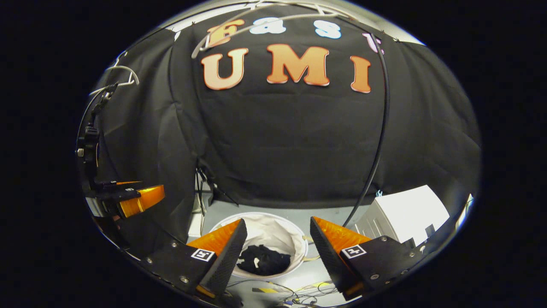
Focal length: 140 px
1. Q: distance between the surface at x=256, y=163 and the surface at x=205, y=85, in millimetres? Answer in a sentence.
A string stretched from the surface at x=256, y=163 to the surface at x=205, y=85 would measure 744 millimeters.
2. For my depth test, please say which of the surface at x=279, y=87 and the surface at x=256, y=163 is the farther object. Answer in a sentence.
Given the surface at x=279, y=87 and the surface at x=256, y=163, the farther one from the lens is the surface at x=256, y=163.
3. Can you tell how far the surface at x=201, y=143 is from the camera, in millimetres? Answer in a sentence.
The z-distance from the camera to the surface at x=201, y=143 is 923 millimeters.
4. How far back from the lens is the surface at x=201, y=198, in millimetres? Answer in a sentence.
The z-distance from the camera to the surface at x=201, y=198 is 1186 millimeters.
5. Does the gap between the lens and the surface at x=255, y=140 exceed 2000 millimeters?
No
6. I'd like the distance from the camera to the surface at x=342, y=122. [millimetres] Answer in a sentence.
As far as I can tell, the surface at x=342, y=122 is 769 millimeters from the camera.
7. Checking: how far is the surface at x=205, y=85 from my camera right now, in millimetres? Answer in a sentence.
The surface at x=205, y=85 lies at roughly 706 millimeters from the camera.
